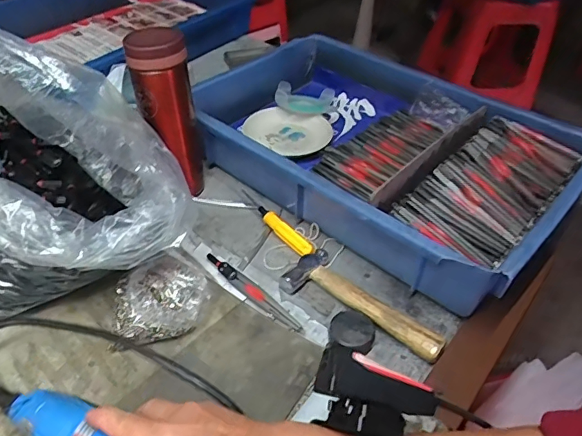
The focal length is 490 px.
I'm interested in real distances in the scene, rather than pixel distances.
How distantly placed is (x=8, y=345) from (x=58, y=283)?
0.235 ft

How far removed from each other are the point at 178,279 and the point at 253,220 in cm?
13.0

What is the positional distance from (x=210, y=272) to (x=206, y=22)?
0.594 m

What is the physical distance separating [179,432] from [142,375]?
5.15 inches

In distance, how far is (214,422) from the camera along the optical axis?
11.93 inches

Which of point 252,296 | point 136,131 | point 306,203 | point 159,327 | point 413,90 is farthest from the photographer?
point 413,90

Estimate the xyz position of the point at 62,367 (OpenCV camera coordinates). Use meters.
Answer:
(-0.198, 0.130, 0.413)

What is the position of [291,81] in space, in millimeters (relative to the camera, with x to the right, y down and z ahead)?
(0, -216, 779)

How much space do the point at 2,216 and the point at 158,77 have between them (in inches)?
7.96

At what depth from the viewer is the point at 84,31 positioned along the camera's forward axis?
897mm

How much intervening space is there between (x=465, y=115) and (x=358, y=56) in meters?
0.177

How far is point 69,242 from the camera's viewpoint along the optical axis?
1.266 feet

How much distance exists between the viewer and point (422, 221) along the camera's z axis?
19.62 inches

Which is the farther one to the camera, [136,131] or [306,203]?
[306,203]

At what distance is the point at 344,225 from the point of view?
0.509 metres

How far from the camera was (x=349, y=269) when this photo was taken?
51.3 cm

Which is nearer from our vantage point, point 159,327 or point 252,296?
point 159,327

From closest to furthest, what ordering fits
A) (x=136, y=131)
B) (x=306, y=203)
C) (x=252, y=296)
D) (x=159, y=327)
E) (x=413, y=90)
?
(x=136, y=131) → (x=159, y=327) → (x=252, y=296) → (x=306, y=203) → (x=413, y=90)

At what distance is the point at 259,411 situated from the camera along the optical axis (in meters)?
0.400

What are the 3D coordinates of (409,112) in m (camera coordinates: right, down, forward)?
(0.165, -0.148, 0.700)

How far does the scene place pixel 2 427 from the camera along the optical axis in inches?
14.63

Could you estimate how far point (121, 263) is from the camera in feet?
1.316

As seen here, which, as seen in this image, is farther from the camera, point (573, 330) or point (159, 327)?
point (573, 330)
